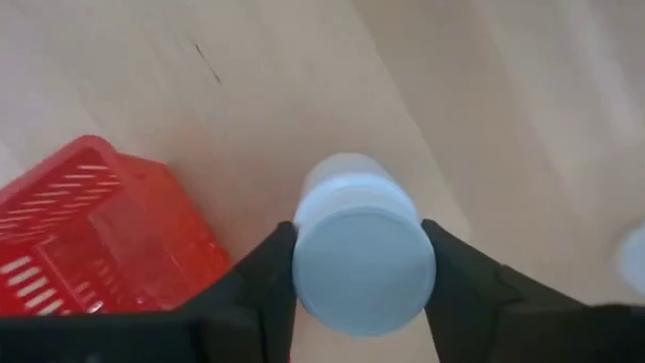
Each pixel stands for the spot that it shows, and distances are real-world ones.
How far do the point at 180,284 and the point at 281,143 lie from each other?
95mm

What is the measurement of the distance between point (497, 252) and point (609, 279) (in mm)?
60

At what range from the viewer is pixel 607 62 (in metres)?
0.173

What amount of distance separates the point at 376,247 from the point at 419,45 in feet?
0.426

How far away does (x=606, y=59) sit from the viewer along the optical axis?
17.3 centimetres

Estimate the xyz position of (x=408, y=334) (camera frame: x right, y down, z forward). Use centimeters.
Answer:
(4.8, 8.6, 19.3)

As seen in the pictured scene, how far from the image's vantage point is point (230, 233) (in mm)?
185

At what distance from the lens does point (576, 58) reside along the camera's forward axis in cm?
17.4

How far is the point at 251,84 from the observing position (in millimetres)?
173

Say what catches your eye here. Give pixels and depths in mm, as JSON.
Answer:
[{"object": "red basket", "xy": [76, 230], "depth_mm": 179}]

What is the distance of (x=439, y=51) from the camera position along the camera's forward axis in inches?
6.92

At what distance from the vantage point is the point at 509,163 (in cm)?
18.0

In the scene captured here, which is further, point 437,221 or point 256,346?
point 437,221

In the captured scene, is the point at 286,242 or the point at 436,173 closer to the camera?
the point at 286,242

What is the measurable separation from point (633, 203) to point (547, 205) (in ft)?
0.140

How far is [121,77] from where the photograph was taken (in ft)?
0.560

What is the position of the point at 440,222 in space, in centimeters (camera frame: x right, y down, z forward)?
(6.3, 2.2, 18.5)

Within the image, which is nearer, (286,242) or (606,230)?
(286,242)
